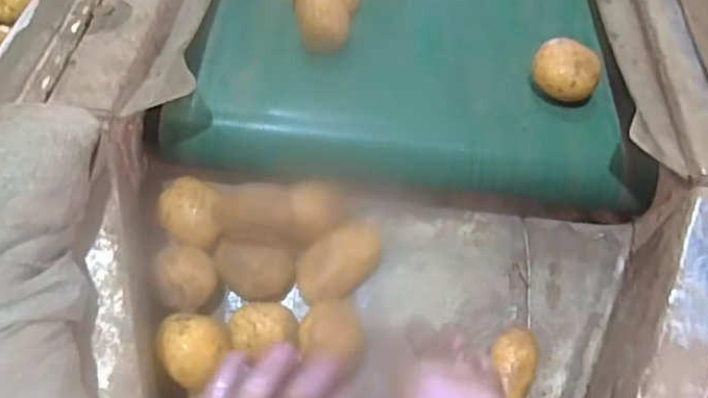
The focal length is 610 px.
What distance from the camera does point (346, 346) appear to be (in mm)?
467

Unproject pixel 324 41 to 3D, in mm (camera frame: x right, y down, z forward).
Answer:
(-24, -133, 506)

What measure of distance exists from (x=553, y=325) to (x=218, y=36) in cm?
37.7

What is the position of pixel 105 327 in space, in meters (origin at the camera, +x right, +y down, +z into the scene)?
(-0.154, 0.079, 0.390)

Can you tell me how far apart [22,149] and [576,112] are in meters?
0.41

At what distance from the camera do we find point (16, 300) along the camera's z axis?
13.18 inches

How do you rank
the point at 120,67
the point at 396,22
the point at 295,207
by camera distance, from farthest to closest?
the point at 396,22
the point at 295,207
the point at 120,67

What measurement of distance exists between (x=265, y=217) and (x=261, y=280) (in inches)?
1.94

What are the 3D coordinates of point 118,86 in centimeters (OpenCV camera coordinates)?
(-16.5, -8.0, 42.9)

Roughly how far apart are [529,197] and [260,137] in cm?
23.3

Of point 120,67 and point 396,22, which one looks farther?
point 396,22

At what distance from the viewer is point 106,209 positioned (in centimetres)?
40.8

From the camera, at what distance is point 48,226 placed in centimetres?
35.5

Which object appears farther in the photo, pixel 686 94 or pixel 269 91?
pixel 269 91

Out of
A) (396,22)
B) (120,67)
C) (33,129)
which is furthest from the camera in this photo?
(396,22)

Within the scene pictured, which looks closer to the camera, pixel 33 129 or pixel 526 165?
pixel 33 129

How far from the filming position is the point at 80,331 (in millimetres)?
379

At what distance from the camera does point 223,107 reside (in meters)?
0.50

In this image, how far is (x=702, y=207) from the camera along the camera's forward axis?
418 mm

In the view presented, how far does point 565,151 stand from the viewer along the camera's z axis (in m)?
0.50

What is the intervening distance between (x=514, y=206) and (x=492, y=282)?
68mm

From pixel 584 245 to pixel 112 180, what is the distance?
15.17 inches

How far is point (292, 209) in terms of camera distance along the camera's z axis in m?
0.49
